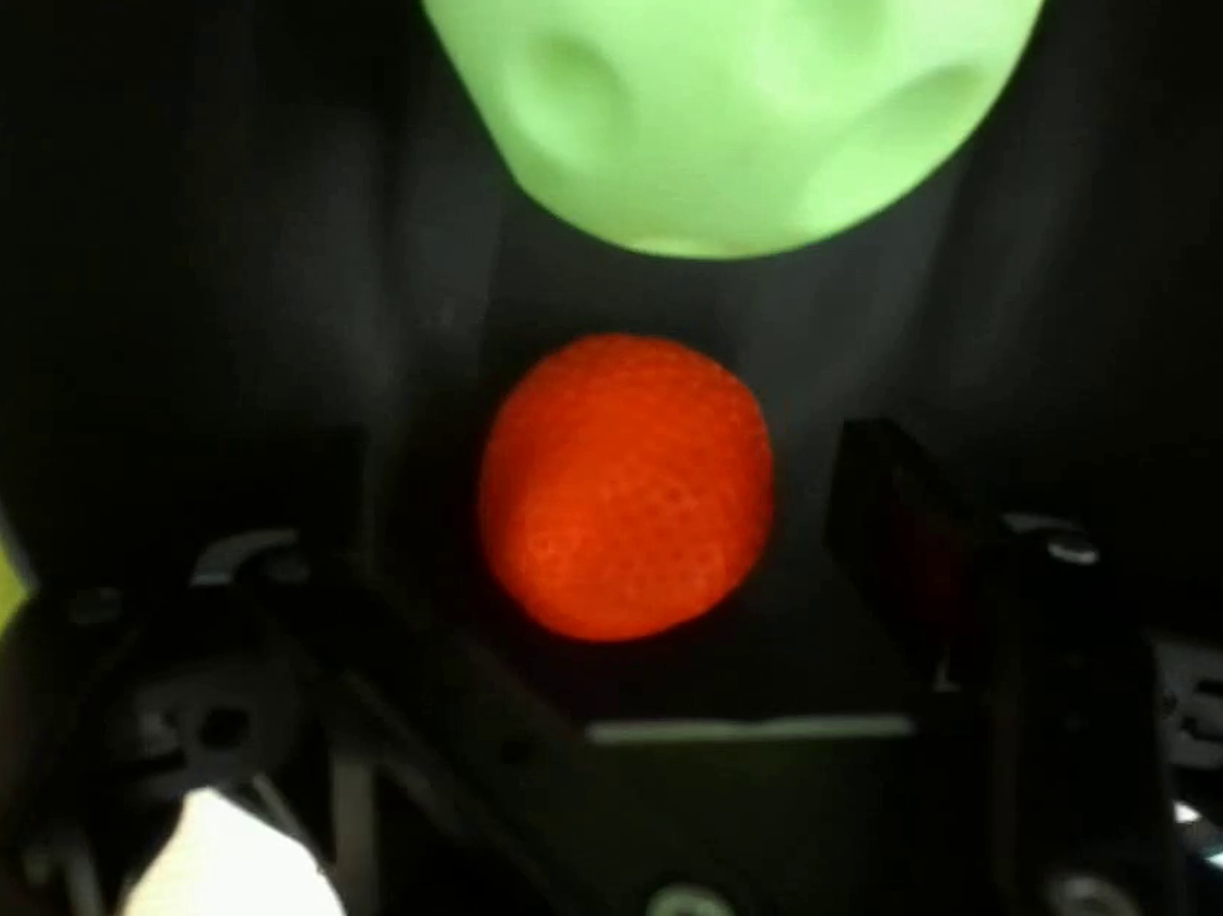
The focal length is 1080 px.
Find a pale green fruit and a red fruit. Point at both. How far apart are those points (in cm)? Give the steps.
Pale green fruit: pixel (735, 77), depth ~ 9.5 cm
Red fruit: pixel (629, 486), depth ~ 14.1 cm
Offset across the image ~ 3.8 cm
Depth offset = 14.1 - 9.5 = 4.6 cm
Distance = sqrt(offset across the image**2 + depth offset**2) = sqrt(3.8**2 + 4.6**2) = 6.0 cm
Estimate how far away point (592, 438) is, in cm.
14.3
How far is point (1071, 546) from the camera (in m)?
0.116
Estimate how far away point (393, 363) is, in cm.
16.8
